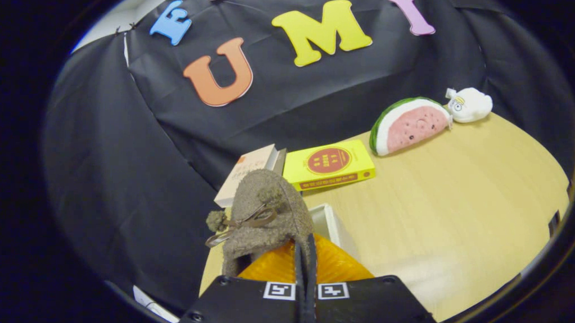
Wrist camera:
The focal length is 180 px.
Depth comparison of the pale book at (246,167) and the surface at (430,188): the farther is the pale book at (246,167).
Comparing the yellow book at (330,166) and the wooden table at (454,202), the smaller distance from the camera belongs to the wooden table.
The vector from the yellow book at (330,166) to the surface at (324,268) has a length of 43.6 centimeters.
